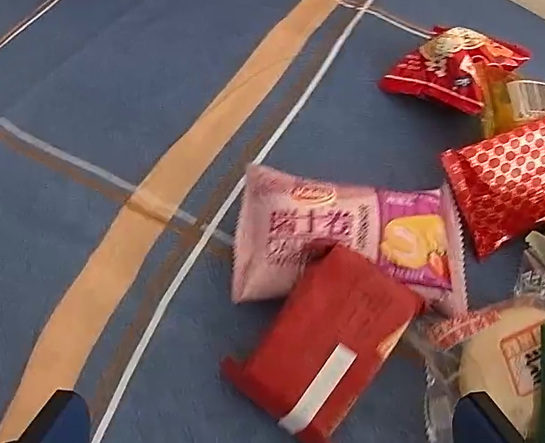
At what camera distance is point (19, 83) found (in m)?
0.26

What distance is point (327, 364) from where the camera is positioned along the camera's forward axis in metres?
0.15

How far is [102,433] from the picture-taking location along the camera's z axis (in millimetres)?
158

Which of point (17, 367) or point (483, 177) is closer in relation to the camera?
point (17, 367)

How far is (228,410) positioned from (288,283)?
5.8 centimetres

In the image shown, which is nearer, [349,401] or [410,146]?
[349,401]

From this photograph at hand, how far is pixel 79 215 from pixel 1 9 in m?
0.26

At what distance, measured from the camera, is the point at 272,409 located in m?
0.15

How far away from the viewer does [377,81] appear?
27.1cm

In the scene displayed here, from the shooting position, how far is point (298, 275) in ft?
0.58

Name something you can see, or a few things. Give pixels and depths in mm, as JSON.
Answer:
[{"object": "pink packet", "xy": [307, 228], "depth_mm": 178}, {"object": "red packet", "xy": [329, 344], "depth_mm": 151}]

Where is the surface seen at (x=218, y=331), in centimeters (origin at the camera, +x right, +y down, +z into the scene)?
(-2.3, 4.7, 18.5)

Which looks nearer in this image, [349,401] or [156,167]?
[349,401]

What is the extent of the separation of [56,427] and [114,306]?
10.8 centimetres

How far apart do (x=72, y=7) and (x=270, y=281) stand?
28.5cm

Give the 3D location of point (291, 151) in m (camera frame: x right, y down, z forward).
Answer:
(0.010, -0.037, 0.237)

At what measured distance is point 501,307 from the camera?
0.16m

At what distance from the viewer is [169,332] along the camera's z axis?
0.18 m
